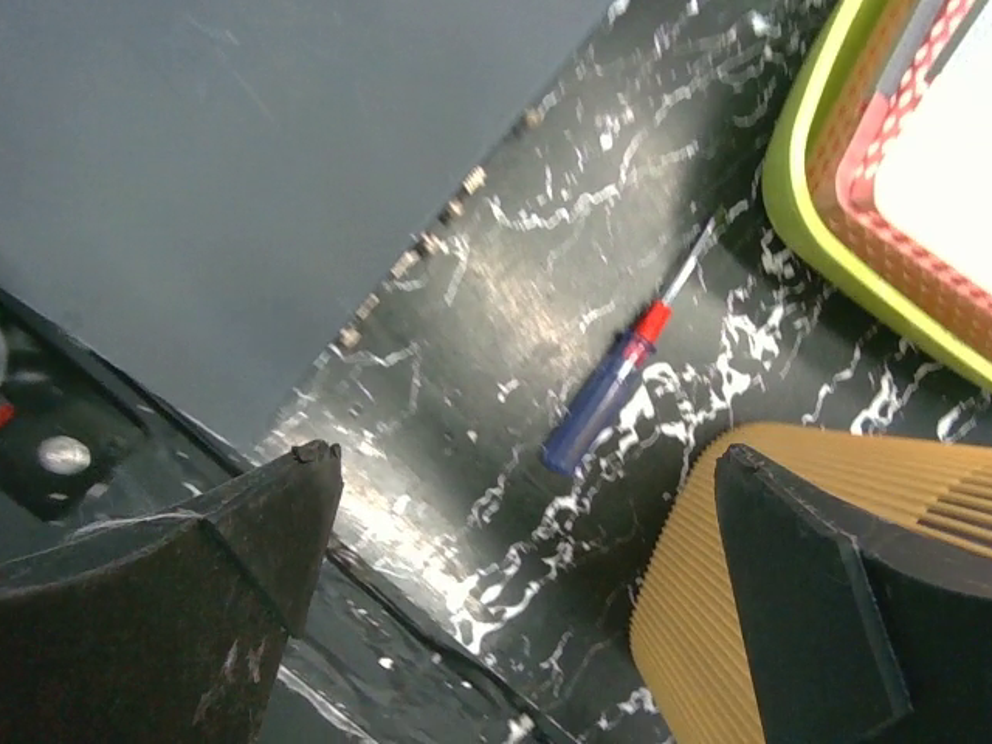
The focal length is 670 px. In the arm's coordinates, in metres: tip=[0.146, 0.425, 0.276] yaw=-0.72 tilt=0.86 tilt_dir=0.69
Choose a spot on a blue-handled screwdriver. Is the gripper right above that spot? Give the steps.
Blue-handled screwdriver: at (605, 396)
Going straight down, the gripper lands at: (458, 395)
Offset right in the image: about 0.087 m
Offset up in the image: about -0.001 m
Image right, in the arm's axes = (cos(yaw), sin(yaw)) = (cos(-0.72), sin(-0.72)) = (0.752, -0.659)
Image up, in the arm's axes = (-sin(yaw), cos(yaw)) = (0.659, 0.752)
Move = offset right * image right + offset up * image up = 0.087 * (0.752, -0.659) + (-0.001) * (0.659, 0.752) = (0.065, -0.058) m
Target = tip + move = (0.146, 0.425) + (0.065, -0.058) = (0.211, 0.367) m
Length of the move = sqrt(0.065^2 + (-0.058)^2) = 0.087 m
Lined up (within 0.02 m)? 0.087 >= 0.02, so no
